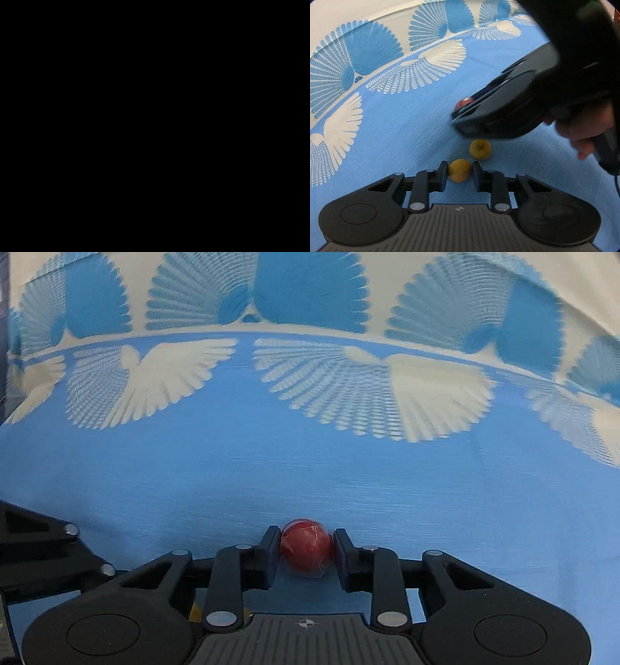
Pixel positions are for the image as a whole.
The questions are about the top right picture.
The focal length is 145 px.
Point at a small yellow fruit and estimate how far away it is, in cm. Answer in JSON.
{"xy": [459, 170], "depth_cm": 13.7}
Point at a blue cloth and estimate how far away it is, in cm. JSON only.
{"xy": [406, 126], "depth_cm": 21.4}
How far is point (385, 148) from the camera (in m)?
0.20
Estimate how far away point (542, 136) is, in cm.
17.9
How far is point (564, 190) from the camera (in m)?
0.13
